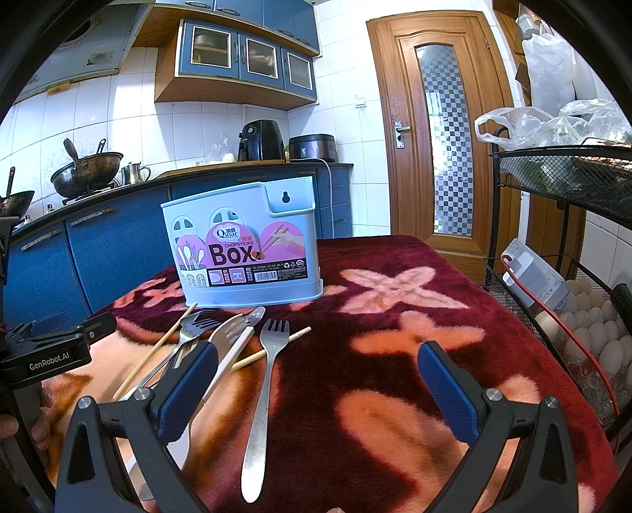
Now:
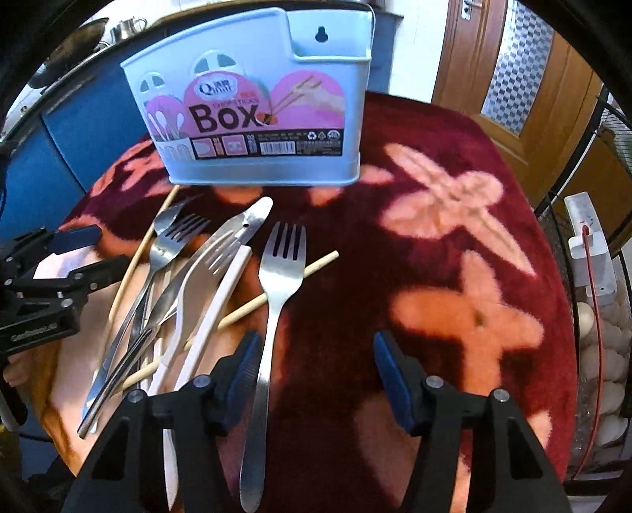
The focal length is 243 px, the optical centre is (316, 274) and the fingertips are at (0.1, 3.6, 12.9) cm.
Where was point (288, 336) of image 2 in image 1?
[281, 370]
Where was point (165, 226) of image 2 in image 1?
[189, 322]
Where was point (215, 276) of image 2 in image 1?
[229, 342]
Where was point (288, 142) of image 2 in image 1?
[272, 271]
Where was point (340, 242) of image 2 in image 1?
[312, 323]
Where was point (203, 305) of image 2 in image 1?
[220, 359]
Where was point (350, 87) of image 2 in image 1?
[305, 229]
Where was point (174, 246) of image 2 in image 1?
[197, 330]
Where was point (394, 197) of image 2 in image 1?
[348, 298]
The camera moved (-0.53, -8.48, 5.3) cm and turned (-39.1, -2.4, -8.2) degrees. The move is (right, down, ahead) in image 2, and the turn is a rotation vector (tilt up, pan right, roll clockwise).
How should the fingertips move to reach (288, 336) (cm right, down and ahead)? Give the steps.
Match in image 1: (281, 370)
Lens distortion: small
Corrected for the turn = (281, 370) rotated by (39.1, 2.4, 8.2) degrees = (291, 192)
Parallax in y = 192 − 336 = -144 px
Pixels from centre = 192 − 274 = -82 px
Depth = (focal length × move down − pixels from centre × move ahead) / parallax = (243 × (-8.48) − (-82) × 5.3) / (-144) = (-2060.64 − (-434.6)) / (-144) = -1626.04 / (-144) = 11.3 cm
Right of the camera ≈ -1.4 cm
Down from the camera ≈ 3.0 cm
Offset = (right, down, depth) − fingertips = (-1.4, 3.0, 11.3) − (0.1, 3.6, 12.9) = (-1.5, -0.6, -1.6) cm
Would the fingertips close on that exact spot? maybe
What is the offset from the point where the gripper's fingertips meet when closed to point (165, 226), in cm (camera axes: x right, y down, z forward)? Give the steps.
Match in image 1: (189, 322)
Lens distortion: too large to triangulate
Depth ≈ 14.8 cm
Right of the camera ≈ -10.9 cm
Down from the camera ≈ -3.4 cm
Offset = (right, down, depth) − fingertips = (-10.9, -3.4, 14.8) − (0.1, 3.6, 12.9) = (-11.0, -7.0, 1.9) cm
Would the fingertips close on that exact spot? no
